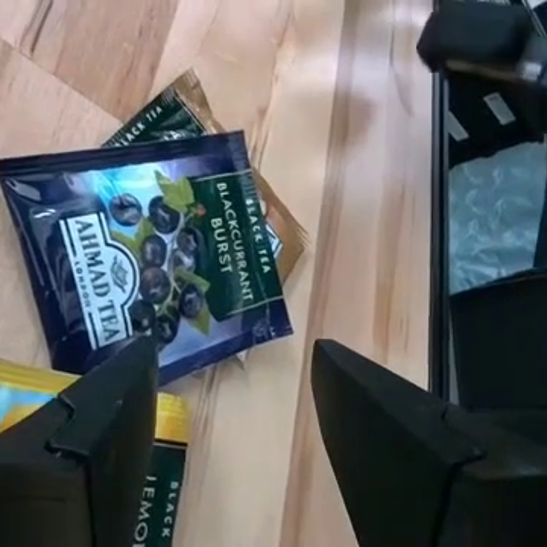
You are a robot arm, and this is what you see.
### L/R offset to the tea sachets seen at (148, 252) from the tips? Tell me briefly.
For the tea sachets seen at (148, 252): 2.4 centimeters left.

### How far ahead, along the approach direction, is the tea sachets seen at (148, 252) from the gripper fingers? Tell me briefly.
Something like 2.9 centimeters.

